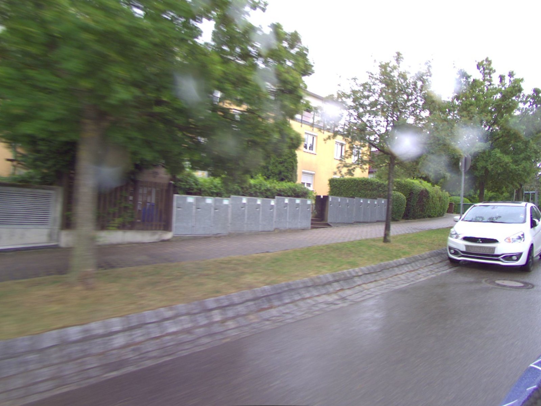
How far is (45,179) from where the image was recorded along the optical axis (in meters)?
9.31

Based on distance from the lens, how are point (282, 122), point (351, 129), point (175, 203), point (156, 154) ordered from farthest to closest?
point (175, 203) → point (351, 129) → point (282, 122) → point (156, 154)

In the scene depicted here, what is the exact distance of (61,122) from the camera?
410 centimetres

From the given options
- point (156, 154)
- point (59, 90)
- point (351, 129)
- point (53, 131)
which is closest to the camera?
point (59, 90)

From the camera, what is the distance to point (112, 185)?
921 cm

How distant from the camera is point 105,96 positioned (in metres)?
3.46

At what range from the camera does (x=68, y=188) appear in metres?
8.56

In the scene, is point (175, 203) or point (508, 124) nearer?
point (175, 203)

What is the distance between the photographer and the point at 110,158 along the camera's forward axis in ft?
20.6

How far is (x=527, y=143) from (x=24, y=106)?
15.8 metres

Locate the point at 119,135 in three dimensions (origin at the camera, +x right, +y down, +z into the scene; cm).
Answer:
(-189, -81, 421)

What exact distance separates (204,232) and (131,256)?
3424mm

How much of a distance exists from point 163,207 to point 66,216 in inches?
106

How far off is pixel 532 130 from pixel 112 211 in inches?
625

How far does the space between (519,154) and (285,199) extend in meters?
8.77

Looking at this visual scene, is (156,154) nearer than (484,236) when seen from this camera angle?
Yes

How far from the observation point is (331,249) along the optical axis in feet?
26.8

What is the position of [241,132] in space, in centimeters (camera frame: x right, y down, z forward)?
(-41, -99, 487)

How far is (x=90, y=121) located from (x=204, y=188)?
668 cm

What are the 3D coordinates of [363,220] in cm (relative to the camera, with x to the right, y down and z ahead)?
(478, 85, 1724)

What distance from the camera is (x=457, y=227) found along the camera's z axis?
803 cm

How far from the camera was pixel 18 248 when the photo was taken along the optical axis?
308 inches

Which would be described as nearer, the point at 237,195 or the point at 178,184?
the point at 178,184
